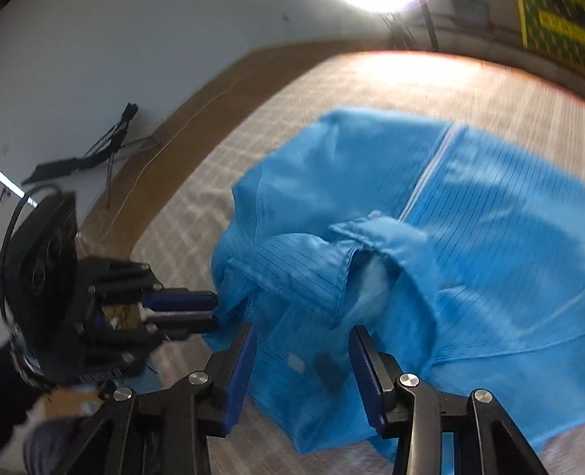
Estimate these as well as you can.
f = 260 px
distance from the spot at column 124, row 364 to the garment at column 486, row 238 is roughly 0.238 meters
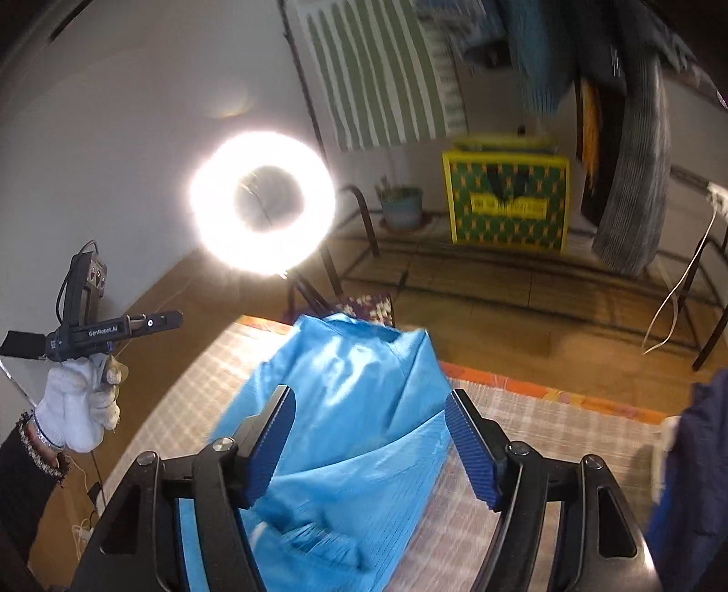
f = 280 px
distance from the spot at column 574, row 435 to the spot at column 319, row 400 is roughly 0.320 meters
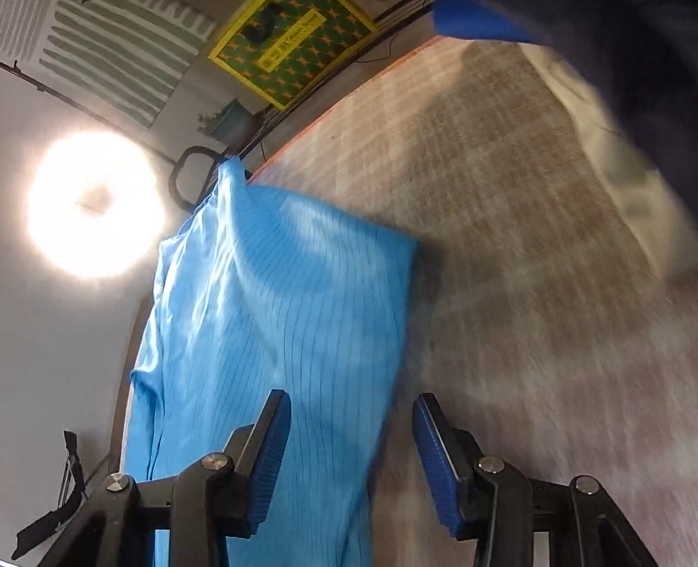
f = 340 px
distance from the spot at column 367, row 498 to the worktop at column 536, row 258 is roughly 0.122 meters
